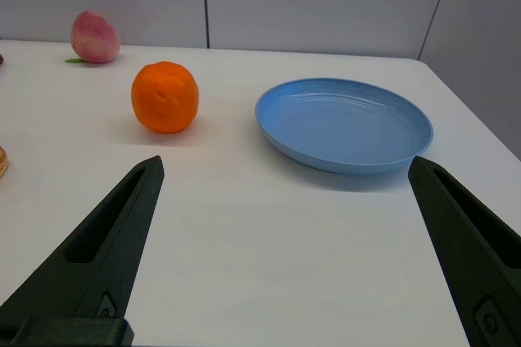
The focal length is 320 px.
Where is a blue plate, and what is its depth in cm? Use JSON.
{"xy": [344, 124], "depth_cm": 40.0}
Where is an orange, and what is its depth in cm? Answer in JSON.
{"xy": [165, 97], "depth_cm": 33.6}
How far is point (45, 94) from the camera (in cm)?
45.5
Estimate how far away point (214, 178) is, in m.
0.329
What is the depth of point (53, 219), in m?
0.287
